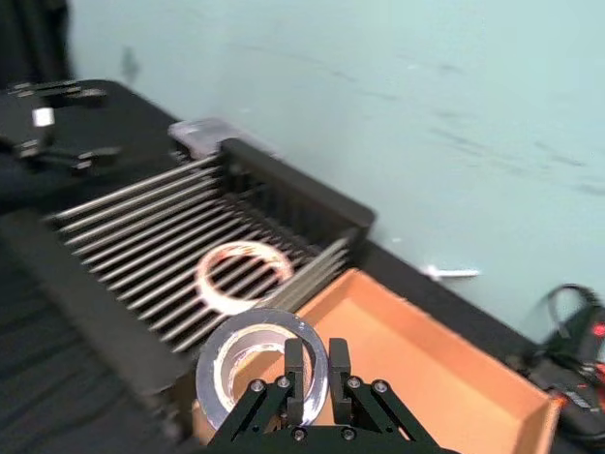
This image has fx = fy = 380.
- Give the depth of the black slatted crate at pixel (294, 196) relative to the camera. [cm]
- About 42 centimetres.
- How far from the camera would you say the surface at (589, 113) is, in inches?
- Somewhere near 12 inches.
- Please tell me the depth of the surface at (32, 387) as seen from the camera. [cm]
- It's about 29 centimetres away.
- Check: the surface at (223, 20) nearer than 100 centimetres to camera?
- Yes
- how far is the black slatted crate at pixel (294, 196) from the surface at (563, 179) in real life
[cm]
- They're about 25 centimetres apart.
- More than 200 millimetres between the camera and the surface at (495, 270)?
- Yes
